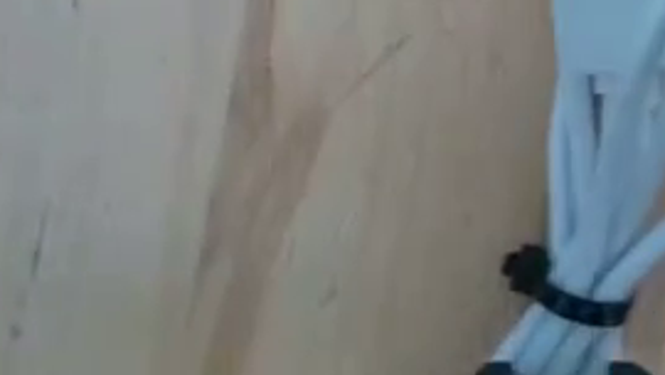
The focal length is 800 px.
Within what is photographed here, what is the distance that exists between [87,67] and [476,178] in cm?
5.6

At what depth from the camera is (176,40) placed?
4.65 inches

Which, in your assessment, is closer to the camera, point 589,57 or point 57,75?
point 589,57

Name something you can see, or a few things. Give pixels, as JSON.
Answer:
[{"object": "black tie", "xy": [589, 309]}, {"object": "white USB cable", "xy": [604, 171]}]

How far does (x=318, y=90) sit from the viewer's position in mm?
116

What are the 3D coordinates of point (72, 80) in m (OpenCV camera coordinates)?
(-0.035, -0.014, 0.120)

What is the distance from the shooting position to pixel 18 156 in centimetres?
12.1

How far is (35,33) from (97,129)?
0.050 feet

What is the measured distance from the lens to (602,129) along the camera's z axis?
0.325ft

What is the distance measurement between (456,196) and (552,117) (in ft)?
0.058

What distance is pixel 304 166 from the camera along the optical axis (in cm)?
11.7

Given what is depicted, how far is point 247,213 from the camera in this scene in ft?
0.387

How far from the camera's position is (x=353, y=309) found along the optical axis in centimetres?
11.7

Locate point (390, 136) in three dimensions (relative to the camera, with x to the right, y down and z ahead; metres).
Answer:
(0.009, -0.007, 0.115)

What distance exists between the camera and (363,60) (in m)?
0.115

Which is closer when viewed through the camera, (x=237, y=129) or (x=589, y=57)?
(x=589, y=57)

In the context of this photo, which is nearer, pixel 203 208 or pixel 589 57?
pixel 589 57
